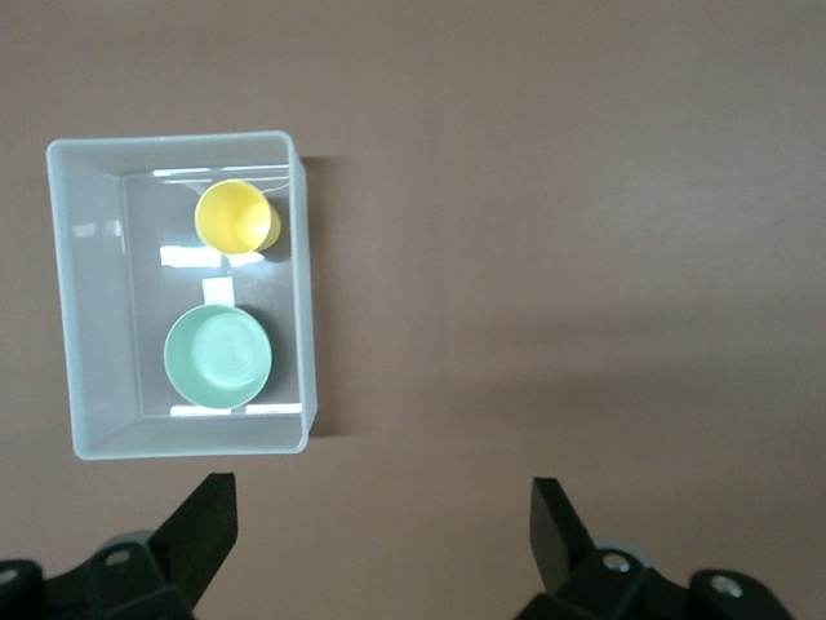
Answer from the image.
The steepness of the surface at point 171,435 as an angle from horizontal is 87°.
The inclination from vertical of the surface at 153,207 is 90°.
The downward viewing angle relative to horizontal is 86°.
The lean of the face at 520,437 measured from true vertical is 90°.
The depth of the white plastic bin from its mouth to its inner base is 99 millimeters.
